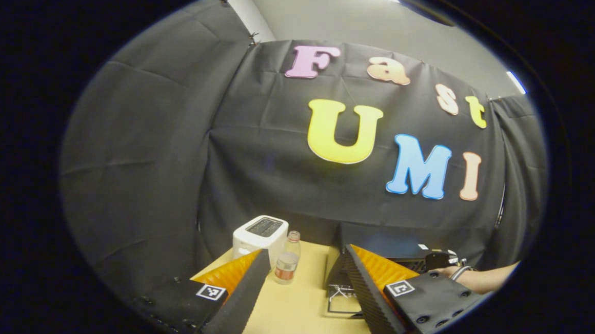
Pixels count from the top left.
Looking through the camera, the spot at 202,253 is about 81.6 centimetres away.
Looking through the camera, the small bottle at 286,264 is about 39.7 centimetres away.
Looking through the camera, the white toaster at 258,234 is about 47.1 centimetres away.
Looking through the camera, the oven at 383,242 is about 43.6 centimetres away.
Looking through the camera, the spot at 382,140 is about 69.6 centimetres away.
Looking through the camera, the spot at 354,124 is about 74.5 centimetres away.
